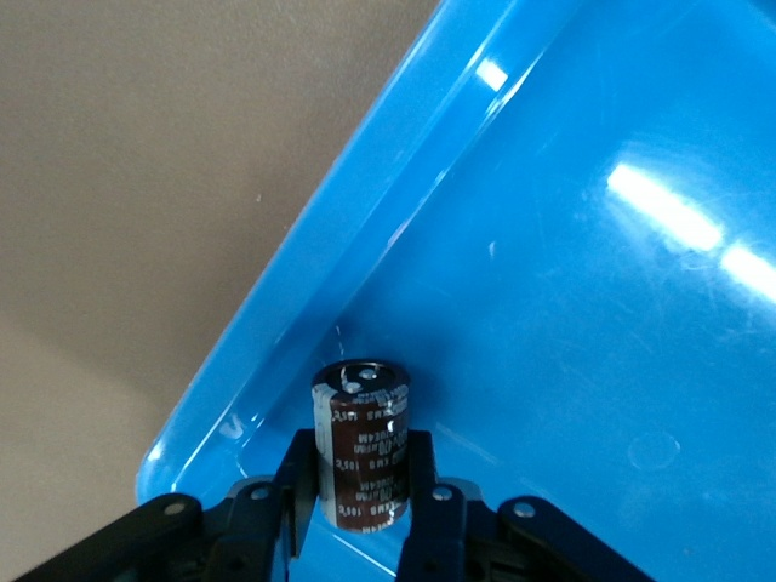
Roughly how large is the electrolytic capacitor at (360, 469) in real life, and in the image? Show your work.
Actual size ≈ 5.2 cm
Endpoints: (360, 359), (360, 532)
Apparent size = 532 - 359 = 173 px
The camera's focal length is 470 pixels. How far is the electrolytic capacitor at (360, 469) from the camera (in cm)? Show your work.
Depth = focal length × actual size / apparent size = 470 × 5.2 / 173 = 14.1 cm
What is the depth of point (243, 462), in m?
0.17
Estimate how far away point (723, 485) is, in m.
0.16
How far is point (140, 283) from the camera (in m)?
0.16
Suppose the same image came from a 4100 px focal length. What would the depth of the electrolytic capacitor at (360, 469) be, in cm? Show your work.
Depth = focal length × actual size / apparent size = 4100 × 5.2 / 173 = 123.2 cm
